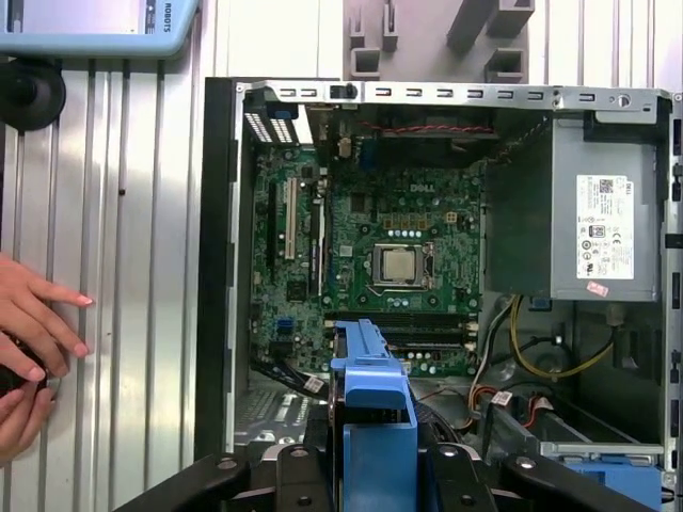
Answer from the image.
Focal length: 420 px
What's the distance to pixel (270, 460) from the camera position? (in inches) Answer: 4.7 in
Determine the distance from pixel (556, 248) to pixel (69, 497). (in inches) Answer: 22.2 in
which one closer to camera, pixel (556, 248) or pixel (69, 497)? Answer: pixel (556, 248)
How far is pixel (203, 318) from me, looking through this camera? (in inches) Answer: 11.9 in
